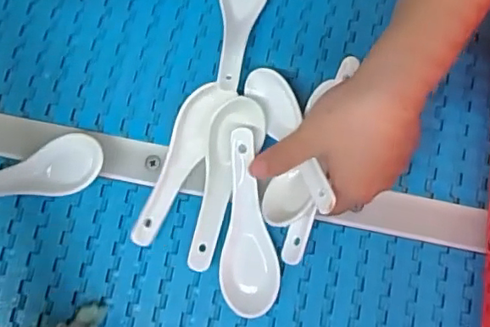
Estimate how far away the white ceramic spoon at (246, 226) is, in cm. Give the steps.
Opposite edges: (250, 129), (249, 318)
Actual size across the view ≈ 13.4 cm
Size in the image = √((250 - 249)² + (318 - 129)²) = 189 px
Focal length ≈ 560 px
Distance = focal length · actual size / size in the image = 560 · 13.4 / 189 = 39.7 cm
